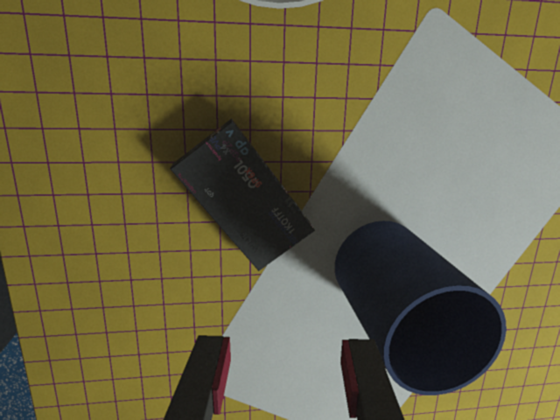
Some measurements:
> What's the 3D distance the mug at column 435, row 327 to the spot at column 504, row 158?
6.0 in
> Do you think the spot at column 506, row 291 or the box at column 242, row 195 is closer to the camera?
The box at column 242, row 195
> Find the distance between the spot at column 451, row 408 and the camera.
16.2 in
